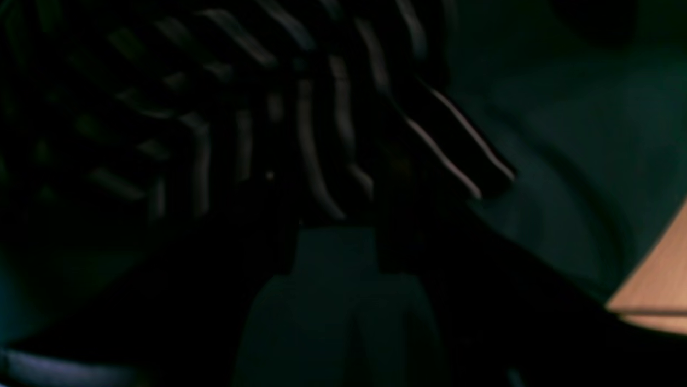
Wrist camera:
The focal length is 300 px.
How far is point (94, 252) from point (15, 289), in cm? Somewhere around 5.8 centimeters.
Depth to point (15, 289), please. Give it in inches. Point (15, 289) sits about 7.5 inches away.
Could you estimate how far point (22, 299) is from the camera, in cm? Point (22, 299) sits about 19.0 centimeters away.
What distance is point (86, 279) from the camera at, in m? It's 0.190 meters away.
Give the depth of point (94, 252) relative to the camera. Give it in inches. It's about 7.6 inches away.
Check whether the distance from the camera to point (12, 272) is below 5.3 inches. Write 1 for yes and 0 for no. 0
